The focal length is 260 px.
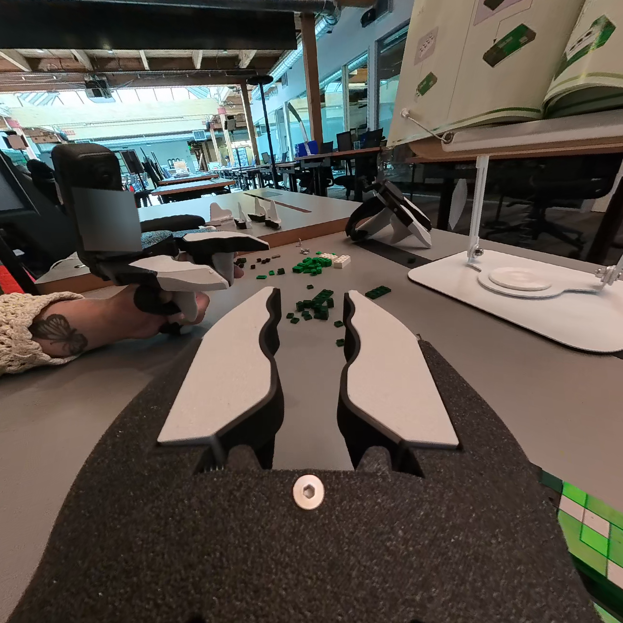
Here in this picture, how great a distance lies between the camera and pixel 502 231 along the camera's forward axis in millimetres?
2207

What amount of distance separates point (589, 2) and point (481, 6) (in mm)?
101

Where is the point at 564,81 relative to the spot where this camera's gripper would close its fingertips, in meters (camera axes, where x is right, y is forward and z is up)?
(0.180, 0.043, 0.154)

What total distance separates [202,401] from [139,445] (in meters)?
0.016

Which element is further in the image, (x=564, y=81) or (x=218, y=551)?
(x=564, y=81)

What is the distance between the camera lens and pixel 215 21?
3848 millimetres

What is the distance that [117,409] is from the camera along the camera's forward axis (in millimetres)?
224

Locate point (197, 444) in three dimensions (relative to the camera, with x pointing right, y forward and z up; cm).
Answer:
(-2.7, 6.1, -3.1)

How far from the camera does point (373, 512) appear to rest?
0.047 meters

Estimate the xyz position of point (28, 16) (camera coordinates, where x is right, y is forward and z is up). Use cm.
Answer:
(-342.8, 316.1, 357.3)

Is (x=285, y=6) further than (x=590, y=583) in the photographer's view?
Yes

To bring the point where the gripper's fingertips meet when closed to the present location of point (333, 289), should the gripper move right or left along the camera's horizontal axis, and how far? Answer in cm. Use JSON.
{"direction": "right", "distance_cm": 3.1}

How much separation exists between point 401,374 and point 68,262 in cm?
73.7

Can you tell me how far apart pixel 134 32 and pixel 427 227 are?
17.969 feet

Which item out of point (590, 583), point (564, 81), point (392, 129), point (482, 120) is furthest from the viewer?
point (392, 129)

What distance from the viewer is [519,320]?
0.849 feet

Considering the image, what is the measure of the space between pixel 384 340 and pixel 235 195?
59.30 inches

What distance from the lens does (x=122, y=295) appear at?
0.890 feet

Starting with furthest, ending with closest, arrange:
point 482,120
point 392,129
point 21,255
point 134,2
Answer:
point 134,2
point 21,255
point 392,129
point 482,120

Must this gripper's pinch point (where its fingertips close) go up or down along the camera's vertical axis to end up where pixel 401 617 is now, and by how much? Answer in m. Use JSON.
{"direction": "down", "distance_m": 0.052}

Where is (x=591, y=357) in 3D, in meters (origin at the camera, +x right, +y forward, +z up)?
(0.230, 0.214, -0.038)

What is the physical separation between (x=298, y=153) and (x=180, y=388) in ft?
14.773

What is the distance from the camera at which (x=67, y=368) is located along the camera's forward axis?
0.929 ft

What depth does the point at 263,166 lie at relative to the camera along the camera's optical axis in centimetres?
490.1

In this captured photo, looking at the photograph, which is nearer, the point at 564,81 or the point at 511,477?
the point at 511,477

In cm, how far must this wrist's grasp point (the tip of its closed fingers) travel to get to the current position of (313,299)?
19.8

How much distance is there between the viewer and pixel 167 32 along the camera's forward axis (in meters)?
3.722
